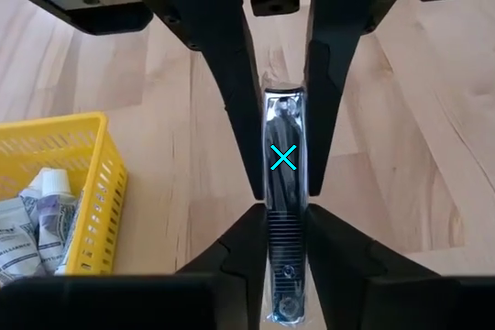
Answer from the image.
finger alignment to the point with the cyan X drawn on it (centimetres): left by 0.2 and up by 2.5
